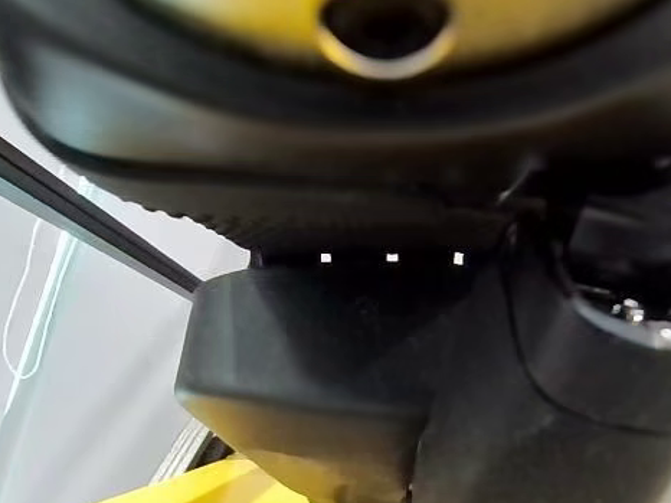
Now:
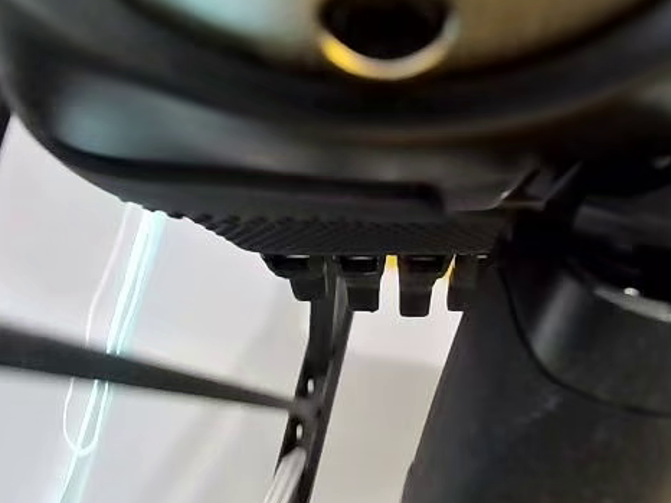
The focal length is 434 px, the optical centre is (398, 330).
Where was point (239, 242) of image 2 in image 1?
on the gripper
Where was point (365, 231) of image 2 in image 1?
on the gripper
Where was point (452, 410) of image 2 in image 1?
on the gripper
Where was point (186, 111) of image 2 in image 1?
on the gripper
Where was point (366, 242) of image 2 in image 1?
on the gripper
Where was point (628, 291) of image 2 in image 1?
on the gripper
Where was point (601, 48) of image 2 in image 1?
on the gripper
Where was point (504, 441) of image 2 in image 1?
on the gripper
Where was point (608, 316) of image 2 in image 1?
on the gripper
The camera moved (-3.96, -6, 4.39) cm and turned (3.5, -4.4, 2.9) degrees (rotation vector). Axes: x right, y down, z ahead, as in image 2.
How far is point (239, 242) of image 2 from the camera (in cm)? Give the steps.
Match in image 1: it moves with the camera, so can't triangulate
Estimated depth ≈ 8.8 cm
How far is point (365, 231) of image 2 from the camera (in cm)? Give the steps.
Match in image 1: it moves with the camera, so can't triangulate
Estimated depth ≈ 8.3 cm
